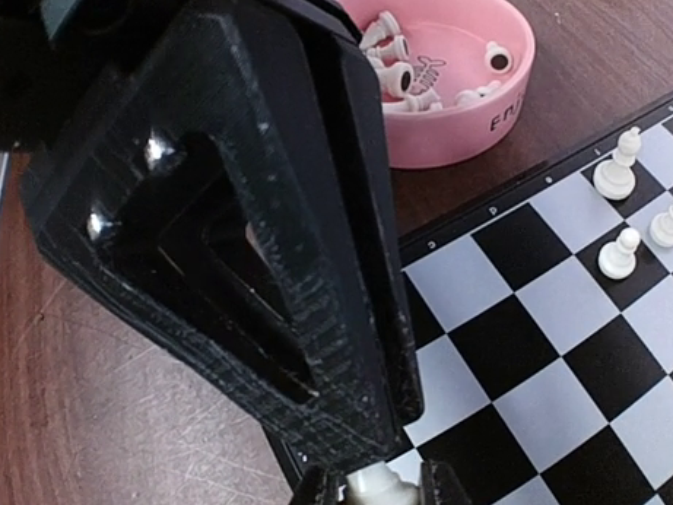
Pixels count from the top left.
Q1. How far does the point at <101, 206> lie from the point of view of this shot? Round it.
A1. 8cm

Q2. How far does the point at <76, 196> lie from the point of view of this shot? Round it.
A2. 8cm

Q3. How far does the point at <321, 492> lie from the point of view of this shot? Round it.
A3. 8cm

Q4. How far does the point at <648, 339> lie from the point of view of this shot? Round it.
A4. 16cm

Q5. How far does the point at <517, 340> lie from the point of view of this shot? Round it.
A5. 18cm

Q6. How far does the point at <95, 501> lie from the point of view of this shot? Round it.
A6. 19cm

